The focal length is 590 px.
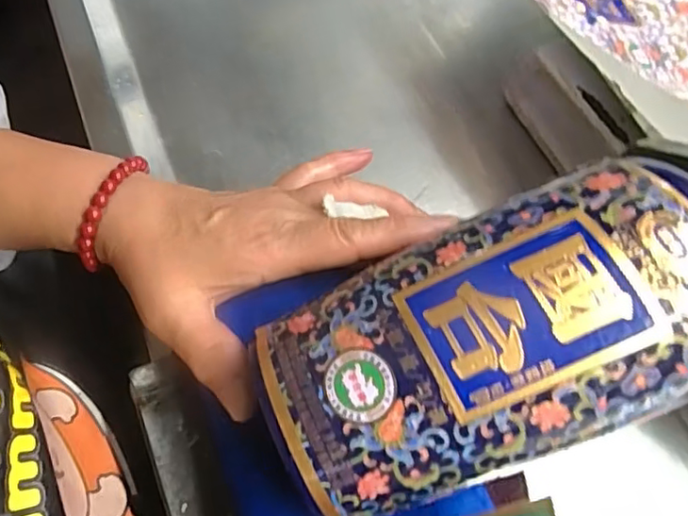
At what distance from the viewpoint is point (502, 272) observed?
20.9 cm

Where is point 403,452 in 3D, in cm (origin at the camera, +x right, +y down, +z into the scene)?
(1.6, 6.0, 20.3)

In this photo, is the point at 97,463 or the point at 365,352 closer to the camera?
the point at 365,352

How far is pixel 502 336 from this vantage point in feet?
0.66

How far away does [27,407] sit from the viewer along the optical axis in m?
0.22

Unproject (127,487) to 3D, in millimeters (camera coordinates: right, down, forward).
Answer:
(-119, 123, 318)

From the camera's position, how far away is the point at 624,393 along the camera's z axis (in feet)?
0.68

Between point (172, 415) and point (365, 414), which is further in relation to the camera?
point (172, 415)

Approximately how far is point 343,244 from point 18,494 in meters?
0.16

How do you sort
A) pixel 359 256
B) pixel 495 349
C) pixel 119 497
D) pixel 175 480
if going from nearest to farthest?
pixel 495 349 < pixel 359 256 < pixel 175 480 < pixel 119 497

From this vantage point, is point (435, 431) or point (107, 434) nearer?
point (435, 431)

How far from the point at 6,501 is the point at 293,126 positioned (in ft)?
0.85

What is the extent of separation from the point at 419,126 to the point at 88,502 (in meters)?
0.29

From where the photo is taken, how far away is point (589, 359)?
202 millimetres

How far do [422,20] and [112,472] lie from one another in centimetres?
34.8

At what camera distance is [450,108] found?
39.9 cm

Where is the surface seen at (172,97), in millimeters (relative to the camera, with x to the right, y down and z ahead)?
(-113, -106, 364)

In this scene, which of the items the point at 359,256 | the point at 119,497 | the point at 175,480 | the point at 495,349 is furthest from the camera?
the point at 119,497

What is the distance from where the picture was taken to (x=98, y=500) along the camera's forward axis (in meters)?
0.30

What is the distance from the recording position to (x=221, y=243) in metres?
0.25

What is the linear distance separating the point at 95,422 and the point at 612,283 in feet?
0.88

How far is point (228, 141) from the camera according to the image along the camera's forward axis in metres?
0.36

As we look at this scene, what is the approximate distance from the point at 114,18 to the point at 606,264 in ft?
1.15
